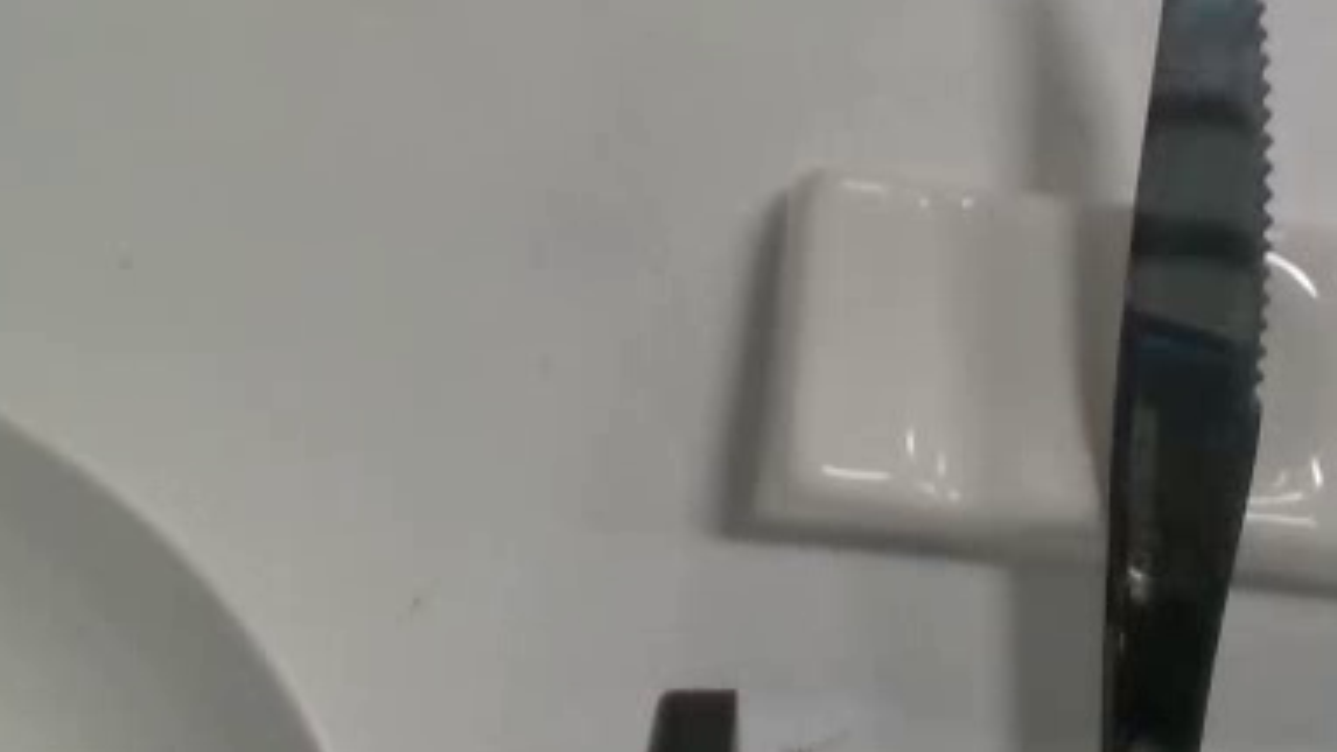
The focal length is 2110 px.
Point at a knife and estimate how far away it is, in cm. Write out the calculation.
Pixel: (1191, 348)
Endpoints: (1111, 442), (1254, 453)
Size in pixels = √((1254 - 1111)² + (453 - 442)²) = 143 px
Actual size ≈ 1.6 cm
Distance = focal length · actual size / size in pixels = 2110 · 1.6 / 143 = 23.6 cm
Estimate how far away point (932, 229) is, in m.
0.246
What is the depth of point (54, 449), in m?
0.219
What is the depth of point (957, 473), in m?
0.239
